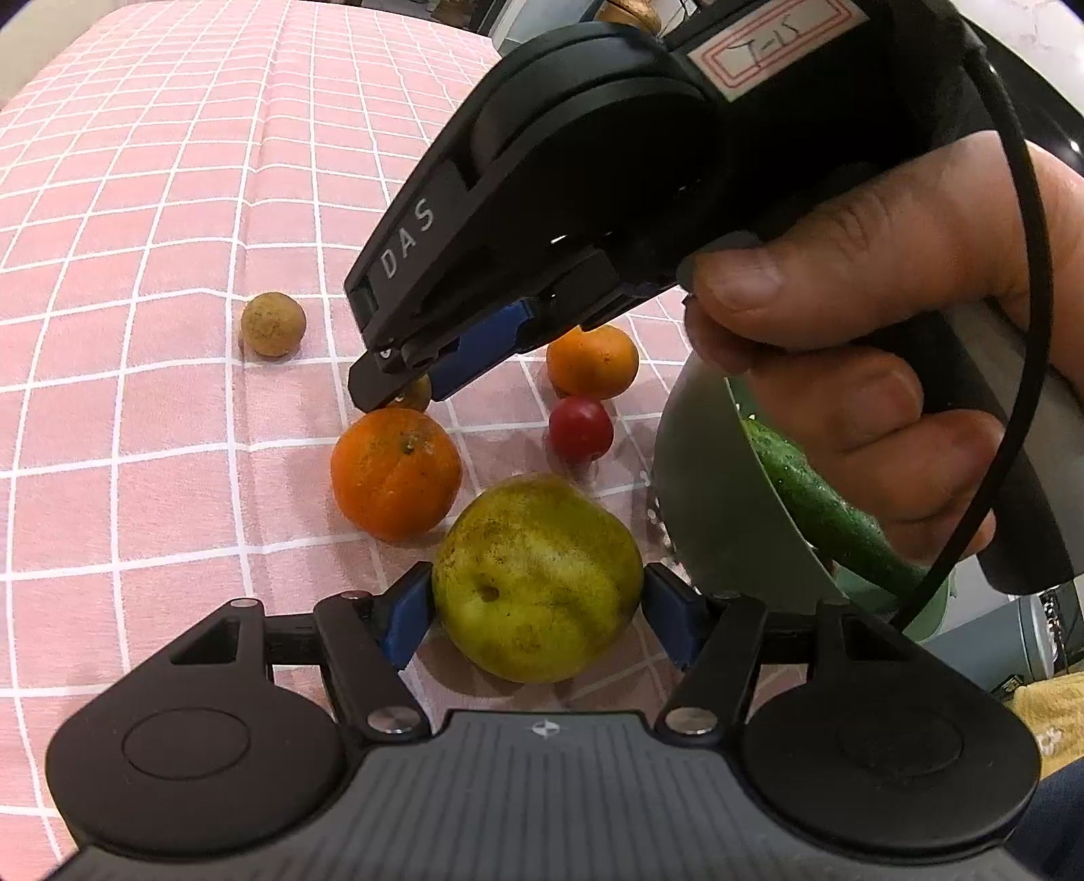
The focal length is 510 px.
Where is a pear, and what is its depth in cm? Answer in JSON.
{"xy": [534, 577], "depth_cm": 11.7}
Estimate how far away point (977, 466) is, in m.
0.068
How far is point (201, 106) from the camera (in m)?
0.246
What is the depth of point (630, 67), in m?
0.060
